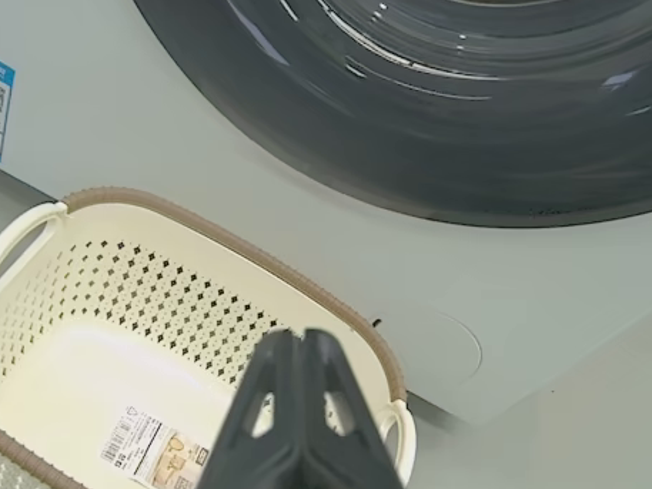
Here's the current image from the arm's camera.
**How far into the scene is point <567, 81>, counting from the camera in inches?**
17

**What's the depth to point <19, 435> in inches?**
20

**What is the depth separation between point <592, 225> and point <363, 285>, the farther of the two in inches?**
4

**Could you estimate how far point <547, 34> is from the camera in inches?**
17

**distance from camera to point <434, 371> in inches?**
25

